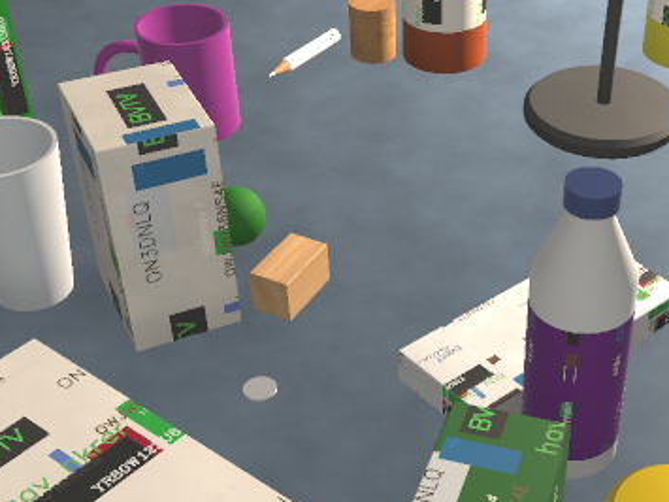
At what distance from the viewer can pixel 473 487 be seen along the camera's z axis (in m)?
0.597

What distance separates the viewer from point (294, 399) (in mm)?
767

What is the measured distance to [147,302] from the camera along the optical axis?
79.3cm

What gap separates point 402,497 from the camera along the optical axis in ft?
2.280

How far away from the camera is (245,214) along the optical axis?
34.44 inches

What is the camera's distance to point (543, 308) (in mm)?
637

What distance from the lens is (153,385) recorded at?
785mm
